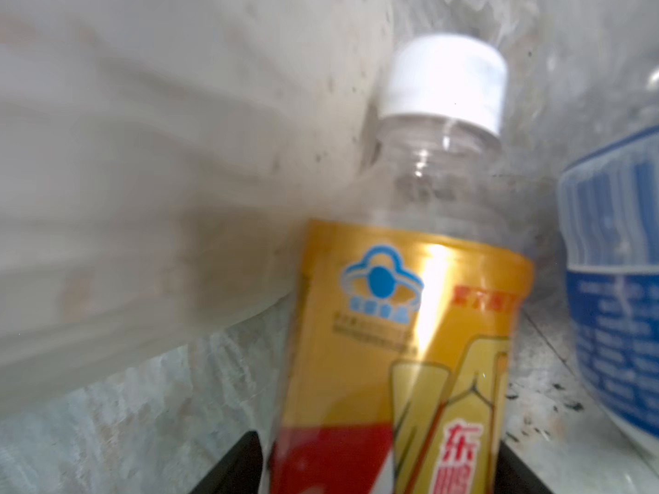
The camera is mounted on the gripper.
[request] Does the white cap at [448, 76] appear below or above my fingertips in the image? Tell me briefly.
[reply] The white cap at [448, 76] appears above the fingertips in the image.
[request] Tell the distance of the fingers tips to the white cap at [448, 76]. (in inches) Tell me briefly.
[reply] Measured at the fingertips, my distance to the white cap at [448, 76] is 3.7 in.
